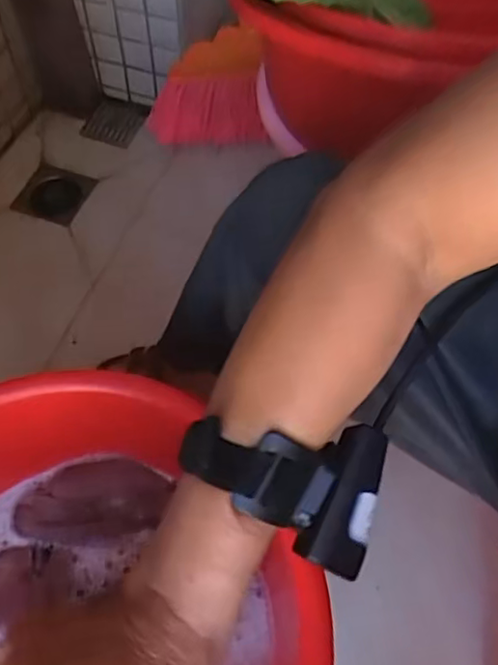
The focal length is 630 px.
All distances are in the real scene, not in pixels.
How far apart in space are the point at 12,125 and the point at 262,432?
88.6 cm

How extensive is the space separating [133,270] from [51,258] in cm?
15.2

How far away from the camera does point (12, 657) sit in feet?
0.810

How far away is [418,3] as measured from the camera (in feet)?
1.631

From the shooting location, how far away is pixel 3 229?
933 mm

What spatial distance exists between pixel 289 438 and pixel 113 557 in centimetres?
30.0

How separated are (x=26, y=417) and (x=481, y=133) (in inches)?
14.74

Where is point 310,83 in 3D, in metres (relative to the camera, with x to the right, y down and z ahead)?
(0.050, -0.201, 0.496)

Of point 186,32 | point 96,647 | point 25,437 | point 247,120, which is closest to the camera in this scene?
point 96,647

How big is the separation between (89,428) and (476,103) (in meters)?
0.378

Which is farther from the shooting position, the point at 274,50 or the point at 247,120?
the point at 247,120

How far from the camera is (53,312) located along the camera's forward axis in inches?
35.86

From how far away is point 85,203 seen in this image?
933mm

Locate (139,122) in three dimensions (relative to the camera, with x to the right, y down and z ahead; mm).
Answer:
(-181, -349, 1022)

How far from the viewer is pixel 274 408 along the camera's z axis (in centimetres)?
26.8

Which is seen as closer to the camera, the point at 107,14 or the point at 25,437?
the point at 25,437

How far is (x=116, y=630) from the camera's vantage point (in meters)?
0.258

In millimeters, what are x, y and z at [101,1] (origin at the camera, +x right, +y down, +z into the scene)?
(-214, -481, 889)

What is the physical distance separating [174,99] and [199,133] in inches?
2.63

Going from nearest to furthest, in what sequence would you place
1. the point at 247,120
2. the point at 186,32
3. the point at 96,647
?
the point at 96,647 → the point at 186,32 → the point at 247,120

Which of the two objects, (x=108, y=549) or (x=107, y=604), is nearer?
(x=107, y=604)

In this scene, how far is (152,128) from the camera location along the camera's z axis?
39.46 inches

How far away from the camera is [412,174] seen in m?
0.246
